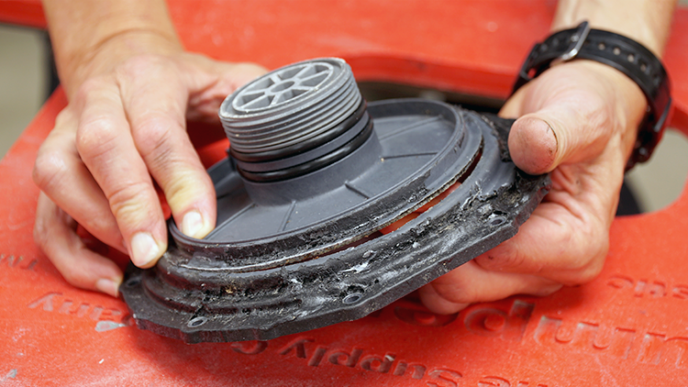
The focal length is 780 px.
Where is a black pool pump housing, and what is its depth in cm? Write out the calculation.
Position in the image: (333, 208)
Edge pixels: (124, 296), (505, 135)
Apparent size = √((505 - 124)² + (296 - 135)²) = 414 px
True size ≈ 16.0 cm
Depth = focal length · true size / apparent size = 780 · 16.0 / 414 = 30.1 cm
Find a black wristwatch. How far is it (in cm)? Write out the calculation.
Position in the image: (617, 60)
Edge pixels: (549, 36), (669, 111)
Apparent size = √((669 - 549)² + (111 - 36)²) = 142 px
True size ≈ 7.1 cm
Depth = focal length · true size / apparent size = 780 · 7.1 / 142 = 39.0 cm
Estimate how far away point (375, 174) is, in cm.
31.9
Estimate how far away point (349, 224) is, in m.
0.284
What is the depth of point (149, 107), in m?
0.343
